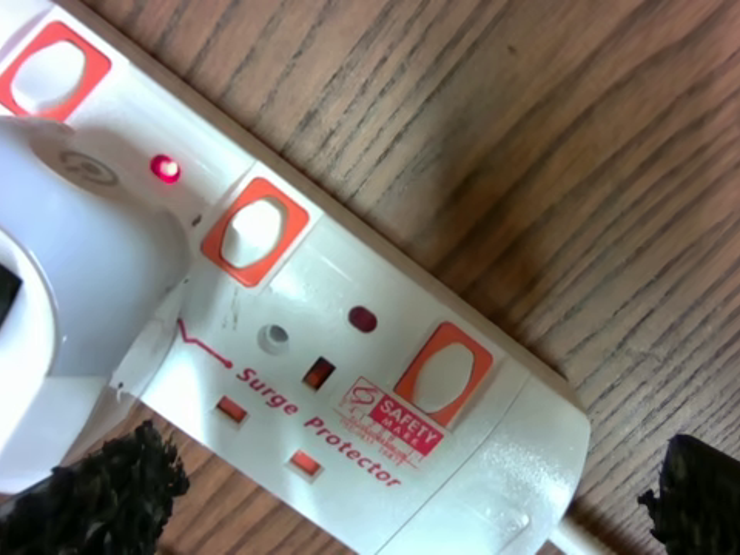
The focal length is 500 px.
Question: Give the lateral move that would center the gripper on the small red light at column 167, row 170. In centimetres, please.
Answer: left 5.6

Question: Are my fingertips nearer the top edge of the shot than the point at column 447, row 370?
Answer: no

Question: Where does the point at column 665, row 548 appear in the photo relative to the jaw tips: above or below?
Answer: below

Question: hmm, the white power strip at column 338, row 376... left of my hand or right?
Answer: left

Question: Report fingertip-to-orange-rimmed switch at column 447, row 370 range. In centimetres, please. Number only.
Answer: 2.7

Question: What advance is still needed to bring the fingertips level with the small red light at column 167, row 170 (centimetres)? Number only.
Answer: 3.7

